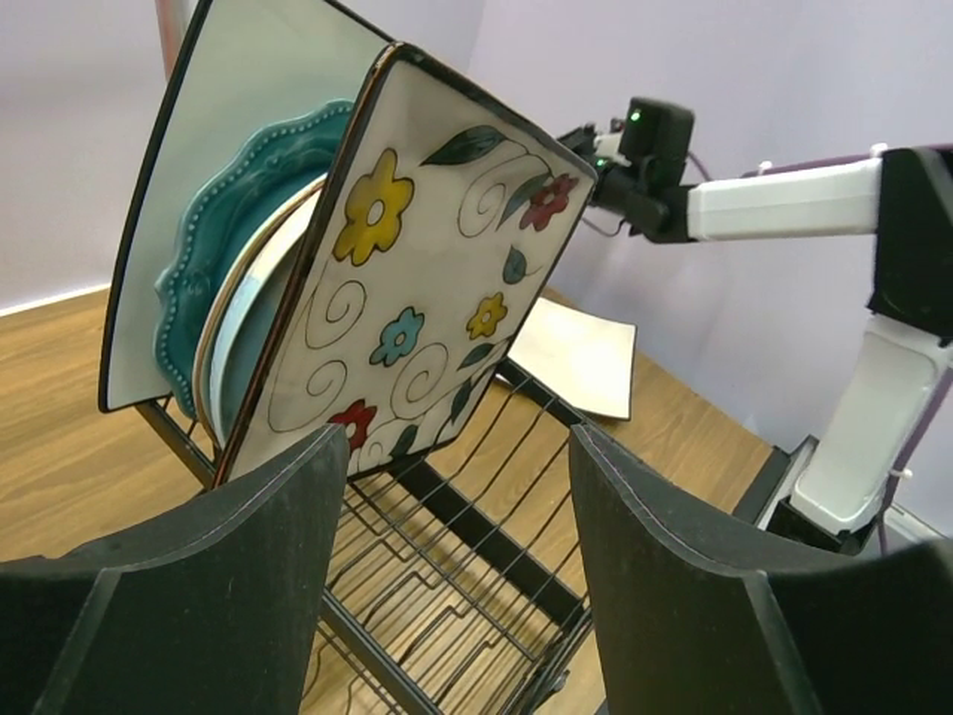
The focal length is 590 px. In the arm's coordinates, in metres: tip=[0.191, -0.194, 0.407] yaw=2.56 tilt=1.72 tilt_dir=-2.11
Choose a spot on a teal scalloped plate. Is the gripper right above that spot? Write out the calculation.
Teal scalloped plate: at (286, 155)
Going straight down, the gripper lands at: (376, 668)
Offset right in the image ≈ -0.082 m
Offset up in the image ≈ 0.164 m
Image right, in the arm's axes = (cos(yaw), sin(yaw)) = (cos(2.56), sin(2.56)) = (-0.836, 0.549)
Image up, in the arm's axes = (-sin(yaw), cos(yaw)) = (-0.549, -0.836)
Move = offset right · image right + offset up · image up = -0.082 · (-0.836, 0.549) + 0.164 · (-0.549, -0.836) = (-0.021, -0.182) m
Goal = tip + move = (0.191, -0.194) + (-0.021, -0.182) = (0.170, -0.376) m
Distance to move = √((-0.021)² + (-0.182)²) = 0.183 m
Lined up (within 0.02 m)? 0.183 ≥ 0.02, so no
